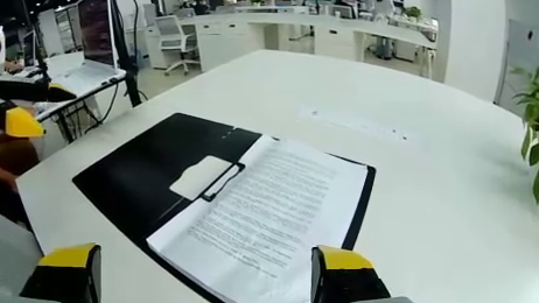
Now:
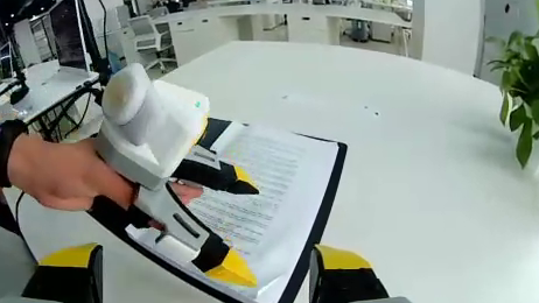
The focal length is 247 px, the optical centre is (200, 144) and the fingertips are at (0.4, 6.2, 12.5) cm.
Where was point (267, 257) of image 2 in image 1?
[294, 282]
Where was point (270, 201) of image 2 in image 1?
[299, 222]
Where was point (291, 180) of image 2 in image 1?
[321, 202]
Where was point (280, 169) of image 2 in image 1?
[311, 190]
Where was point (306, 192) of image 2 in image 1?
[334, 216]
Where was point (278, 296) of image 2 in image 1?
out of view
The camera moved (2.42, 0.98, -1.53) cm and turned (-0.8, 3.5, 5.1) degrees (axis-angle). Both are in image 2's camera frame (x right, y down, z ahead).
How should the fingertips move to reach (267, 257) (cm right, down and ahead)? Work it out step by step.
Same point in image 1: (294, 282)
Lens distortion: too large to triangulate
Estimated depth ~ 24.1 cm
Right of the camera ~ 7.2 cm
Down from the camera ~ 12.2 cm
Offset = (right, down, depth) - fingertips = (7.2, 12.2, 24.1) - (0.4, 6.2, 12.5) = (6.8, 6.0, 11.6) cm
Would the fingertips close on that exact spot? no
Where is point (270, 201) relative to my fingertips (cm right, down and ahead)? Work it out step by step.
Same point in image 1: (299, 222)
Lens distortion: too large to triangulate
Estimated depth ~ 31.2 cm
Right of the camera ~ 9.2 cm
Down from the camera ~ 7.5 cm
Offset = (right, down, depth) - fingertips = (9.2, 7.5, 31.2) - (0.4, 6.2, 12.5) = (8.8, 1.3, 18.7) cm
Would the fingertips close on that exact spot? no
